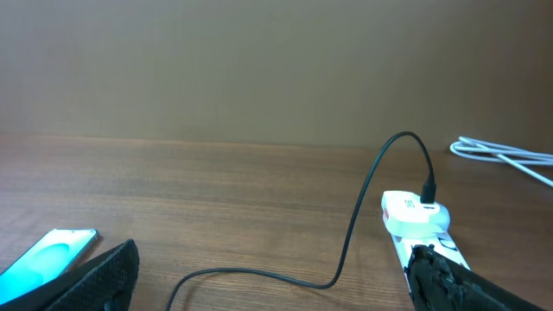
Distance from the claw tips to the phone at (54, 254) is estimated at 36.2 cm.
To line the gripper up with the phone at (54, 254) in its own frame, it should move 26.3 cm left and 17.5 cm down.
